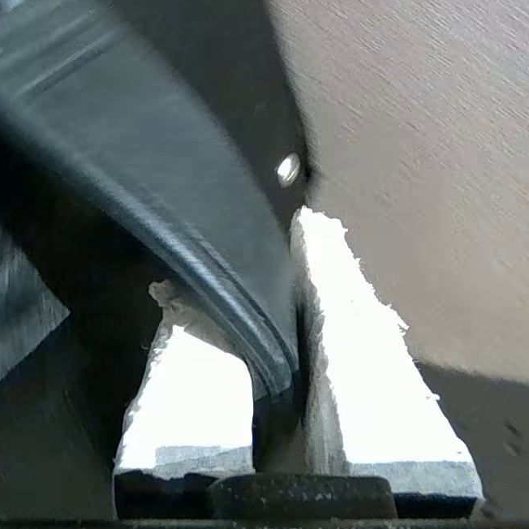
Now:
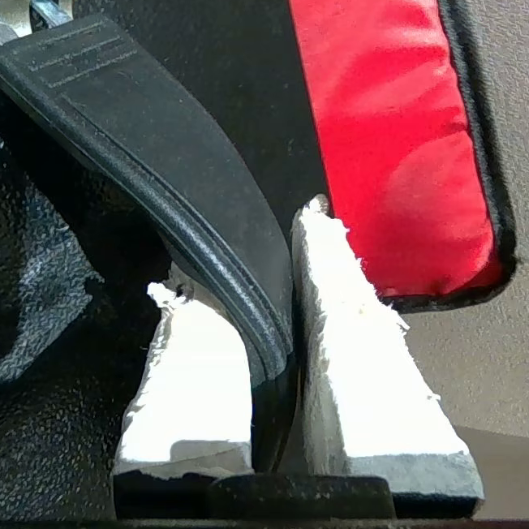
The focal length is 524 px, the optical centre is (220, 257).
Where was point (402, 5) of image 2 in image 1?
out of view
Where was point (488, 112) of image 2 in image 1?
[274, 27]
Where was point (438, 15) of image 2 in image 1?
out of view
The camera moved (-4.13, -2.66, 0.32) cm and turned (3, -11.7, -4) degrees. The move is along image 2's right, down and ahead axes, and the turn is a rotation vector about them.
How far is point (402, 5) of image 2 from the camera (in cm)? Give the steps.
Same point in image 1: out of view, so can't triangulate
Depth by eye ≈ 24.5 cm
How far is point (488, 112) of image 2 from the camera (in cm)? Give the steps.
Same point in image 1: (274, 27)
Lens distortion: small
With the camera's turn undone = (274, 27) rotated by (-3, 11.7, 4) degrees = (399, 58)
Shift in x = 399 - 488 = -89 px
Pixels from centre = 399 - 220 = 179 px
Depth = (focal length · move right - pixels from centre · move ahead) / shift = (524 · (-4.13) - 179 · 0.32) / (-89) = (-2164.12 - 57.28) / (-89) = -2221.4 / (-89) = 25.0 cm
